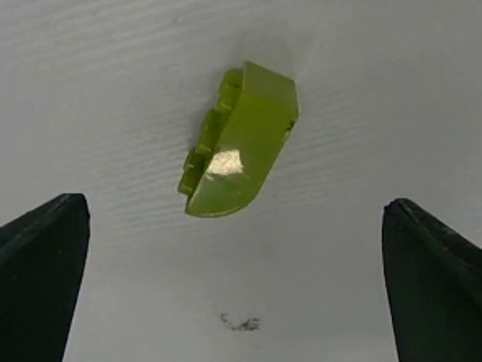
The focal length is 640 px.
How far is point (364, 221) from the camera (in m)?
0.246
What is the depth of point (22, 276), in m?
0.110
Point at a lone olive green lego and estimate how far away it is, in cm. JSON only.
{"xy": [238, 141], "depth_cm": 19.8}
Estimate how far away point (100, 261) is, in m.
0.255
